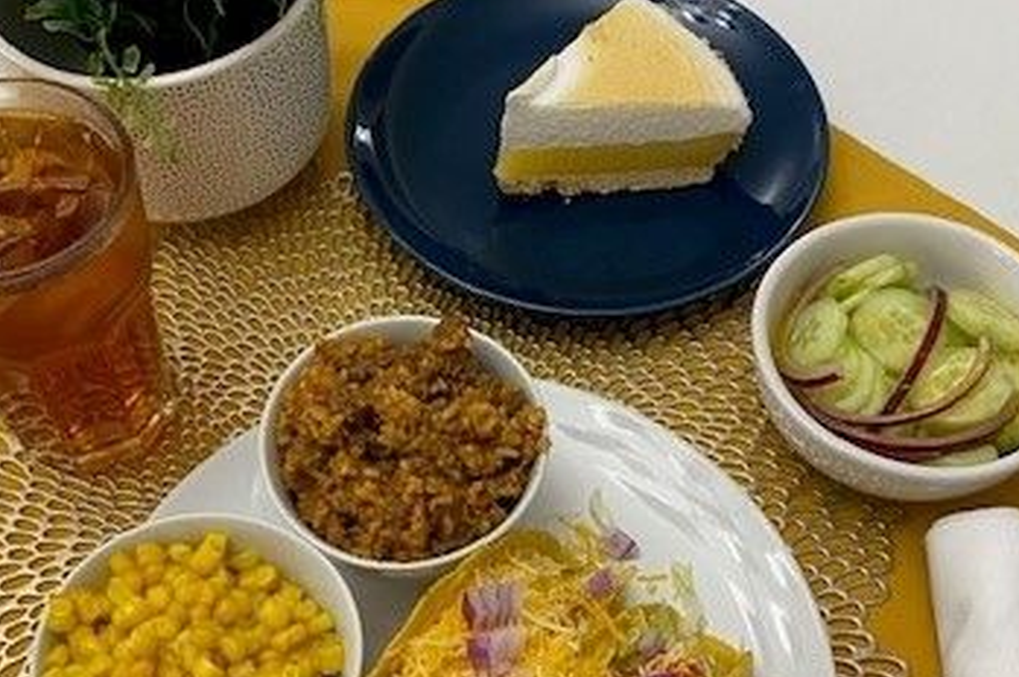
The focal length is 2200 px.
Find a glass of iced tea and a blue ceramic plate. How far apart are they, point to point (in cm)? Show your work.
Glass of iced tea: at (30, 261), depth ≈ 78.2 cm
Blue ceramic plate: at (576, 237), depth ≈ 89.0 cm
Gap in the image plane ≈ 20.0 cm
Depth gap = 89.0 - 78.2 = 10.8 cm
Straight-line distance = √(gap in the image plane² + depth gap²) = √(20.0² + 10.8²) = 22.7 cm
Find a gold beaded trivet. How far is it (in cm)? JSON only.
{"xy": [229, 377], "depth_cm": 86.7}
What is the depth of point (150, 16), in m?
0.834
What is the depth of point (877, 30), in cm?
96.5
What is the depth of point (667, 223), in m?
0.893
